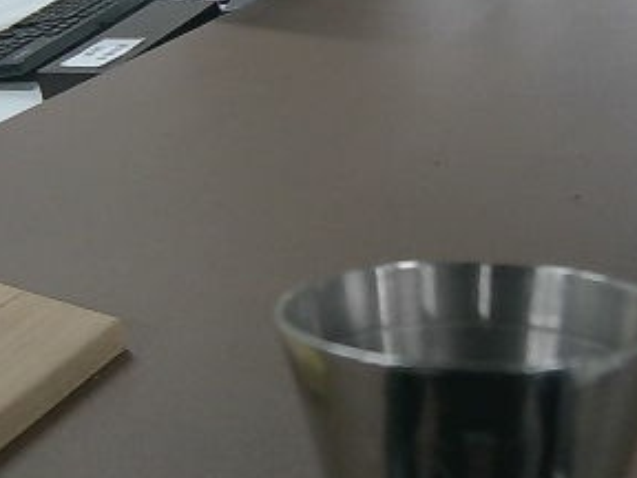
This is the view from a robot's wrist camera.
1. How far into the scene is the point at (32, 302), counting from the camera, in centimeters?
About 50.3 cm
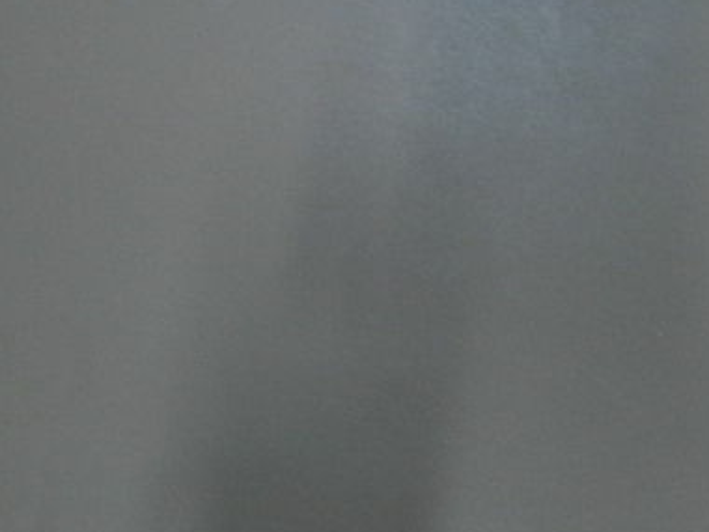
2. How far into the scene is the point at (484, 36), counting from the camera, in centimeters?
About 40.0 cm
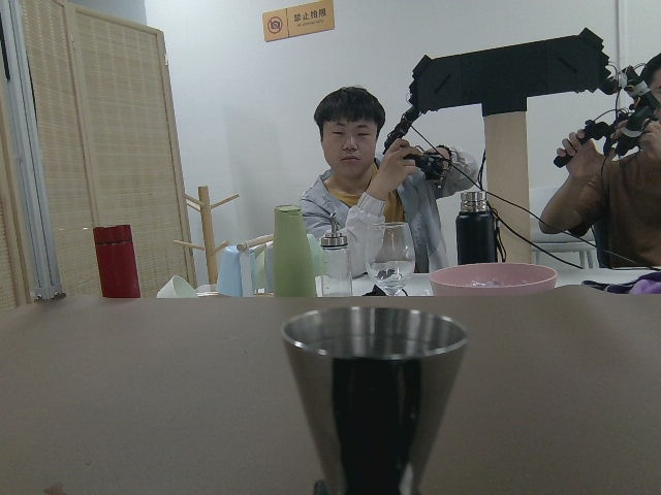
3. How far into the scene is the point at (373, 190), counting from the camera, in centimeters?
About 120.4 cm
